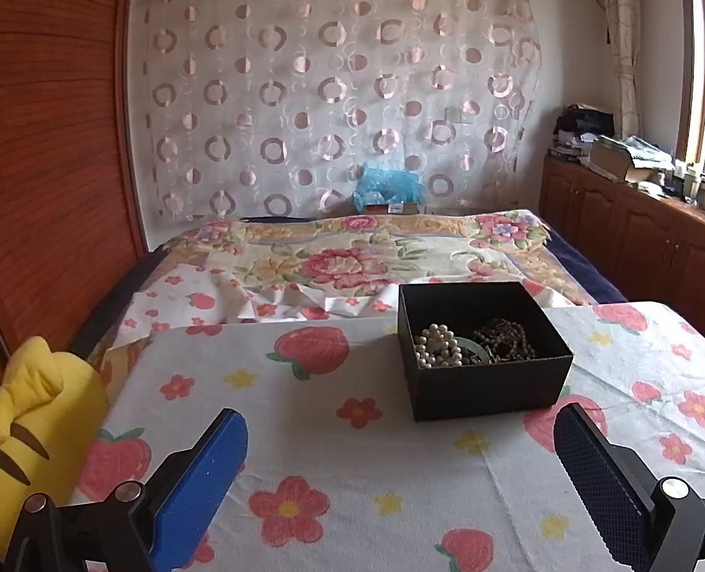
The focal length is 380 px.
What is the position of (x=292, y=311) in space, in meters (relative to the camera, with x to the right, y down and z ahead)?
(-0.150, 0.061, 0.944)

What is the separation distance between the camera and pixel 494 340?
34.1 centimetres

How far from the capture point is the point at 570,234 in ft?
6.195

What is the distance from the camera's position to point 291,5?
1.615 meters

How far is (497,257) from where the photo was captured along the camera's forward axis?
1.223 meters

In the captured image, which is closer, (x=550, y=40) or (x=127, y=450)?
(x=127, y=450)

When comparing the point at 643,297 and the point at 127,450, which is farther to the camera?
the point at 643,297

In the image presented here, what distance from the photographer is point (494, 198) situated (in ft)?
6.917

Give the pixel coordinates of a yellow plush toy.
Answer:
(27, 439)

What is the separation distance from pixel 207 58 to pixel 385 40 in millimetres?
966

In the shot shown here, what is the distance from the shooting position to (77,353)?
2.322 feet

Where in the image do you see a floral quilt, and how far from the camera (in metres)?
(366, 259), 1.229 metres

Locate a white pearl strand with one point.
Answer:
(438, 347)

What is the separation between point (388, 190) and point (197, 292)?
136.7cm

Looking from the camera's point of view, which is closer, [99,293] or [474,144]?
[99,293]

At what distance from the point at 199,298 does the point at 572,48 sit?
2.390m

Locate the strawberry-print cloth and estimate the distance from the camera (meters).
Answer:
[341, 501], 0.227 meters

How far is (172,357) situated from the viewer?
368mm

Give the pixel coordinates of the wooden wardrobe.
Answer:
[30, 129]

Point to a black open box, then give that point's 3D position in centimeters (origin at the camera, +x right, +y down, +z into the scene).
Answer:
(490,386), at (10.3, 7.6, 26.8)

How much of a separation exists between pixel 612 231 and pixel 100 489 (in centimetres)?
199.5

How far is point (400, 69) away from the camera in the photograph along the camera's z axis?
71.92 inches

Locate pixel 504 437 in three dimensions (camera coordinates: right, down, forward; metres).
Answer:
(0.116, 0.118, 0.263)
